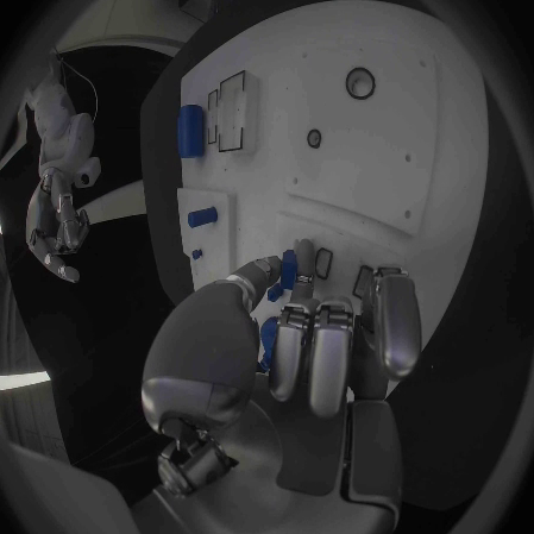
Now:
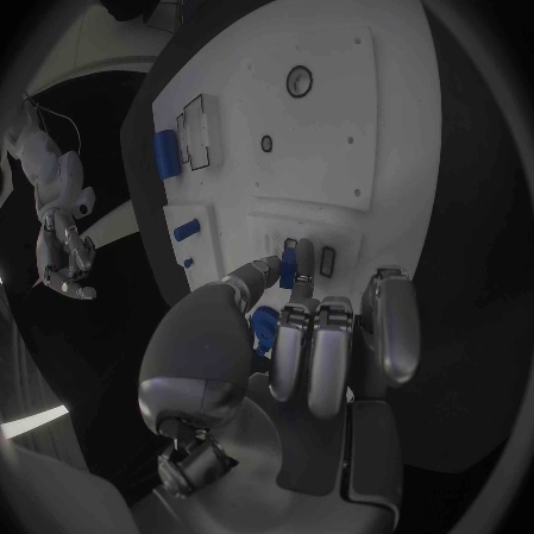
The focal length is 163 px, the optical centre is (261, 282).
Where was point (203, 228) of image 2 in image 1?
[221, 219]
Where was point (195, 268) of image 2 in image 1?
[204, 261]
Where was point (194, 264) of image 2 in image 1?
[203, 257]
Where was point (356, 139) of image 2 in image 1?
[413, 159]
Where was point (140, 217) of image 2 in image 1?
[150, 196]
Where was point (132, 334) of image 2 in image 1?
[125, 316]
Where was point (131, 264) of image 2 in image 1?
[133, 245]
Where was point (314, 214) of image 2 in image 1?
[355, 227]
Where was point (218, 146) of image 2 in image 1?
[253, 132]
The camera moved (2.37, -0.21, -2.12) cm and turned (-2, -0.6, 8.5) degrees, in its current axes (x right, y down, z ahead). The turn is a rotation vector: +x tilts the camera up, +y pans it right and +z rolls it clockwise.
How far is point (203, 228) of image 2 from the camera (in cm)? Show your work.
Match in image 1: (221, 219)
Lens distortion: too large to triangulate
Estimated depth ~ 22.1 cm
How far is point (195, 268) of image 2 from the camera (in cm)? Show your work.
Match in image 1: (204, 261)
Lens distortion: small
With the camera's turn undone = (204, 261) rotated by (2, 0.6, -8.5) degrees = (203, 264)
Shift in x = 203 - 195 = 8 px, too small to triangulate
Estimated depth ~ 29.0 cm
